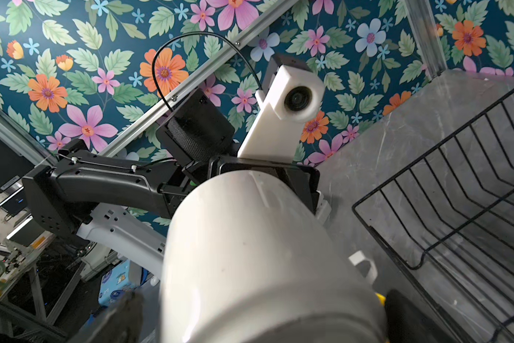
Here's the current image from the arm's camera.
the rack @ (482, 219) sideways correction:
33.5 centimeters right.
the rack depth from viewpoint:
37.0 centimeters.
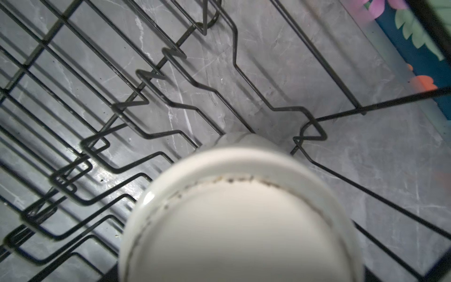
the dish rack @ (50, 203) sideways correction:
19.4 centimeters left.
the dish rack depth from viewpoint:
16.6 centimeters.
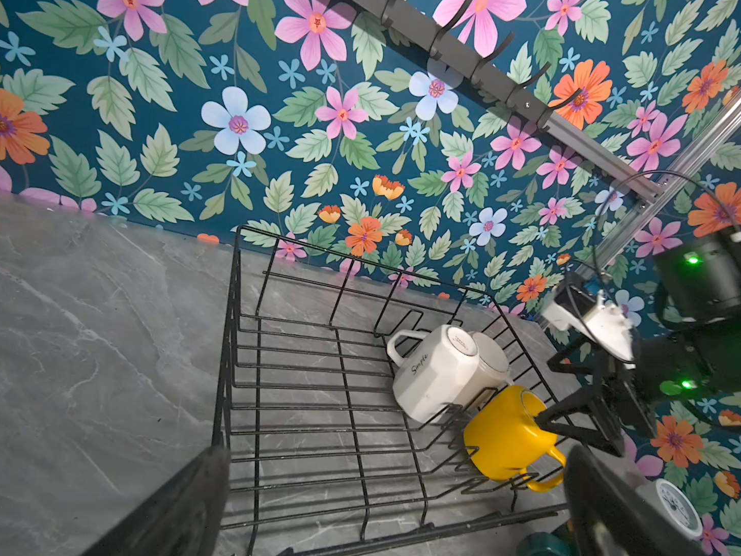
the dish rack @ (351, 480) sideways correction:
4.8 centimeters left.
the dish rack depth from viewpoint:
37.5 centimeters.
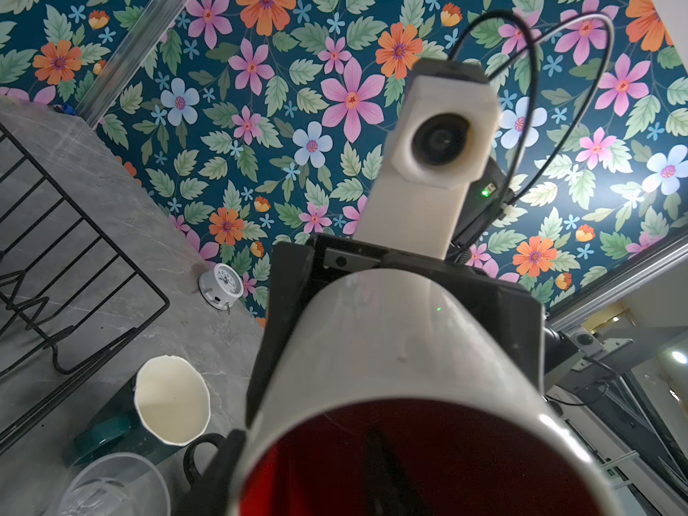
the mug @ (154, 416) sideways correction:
13.2 centimeters left.
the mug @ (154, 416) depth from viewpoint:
26.7 centimeters.
